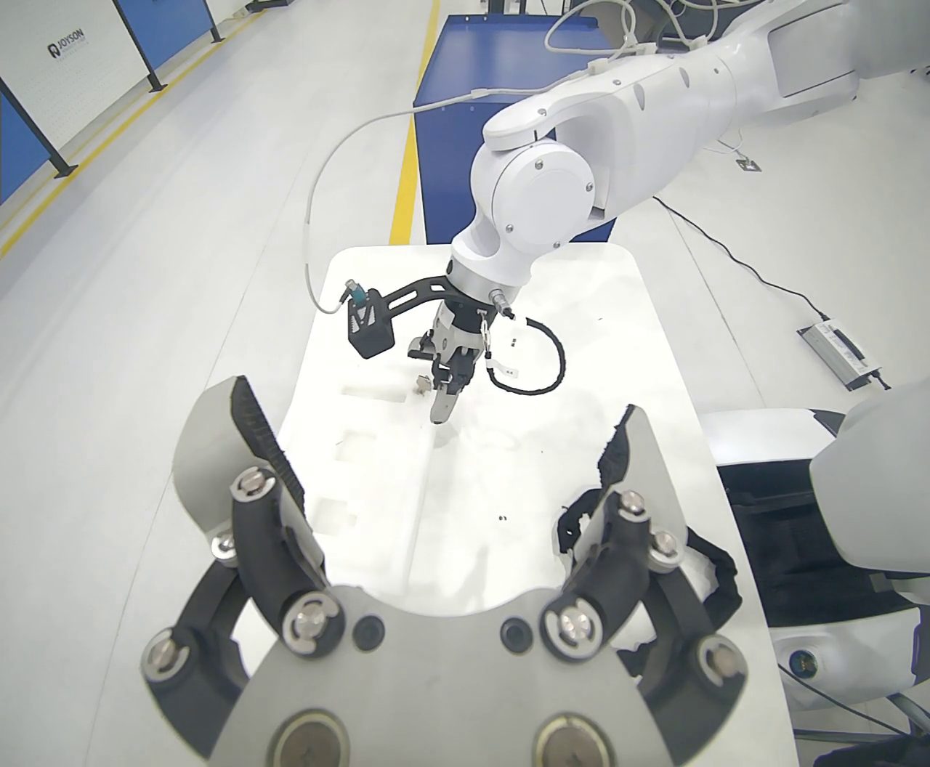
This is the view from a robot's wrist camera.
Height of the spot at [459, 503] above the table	0.0cm.
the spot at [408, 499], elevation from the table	4.0cm.
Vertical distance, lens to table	45.1cm.
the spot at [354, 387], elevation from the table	3.0cm.
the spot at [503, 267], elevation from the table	25.5cm.
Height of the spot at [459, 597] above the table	0.0cm.
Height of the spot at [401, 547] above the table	4.1cm.
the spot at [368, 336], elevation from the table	21.3cm.
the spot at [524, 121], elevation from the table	34.7cm.
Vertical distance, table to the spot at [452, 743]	38.5cm.
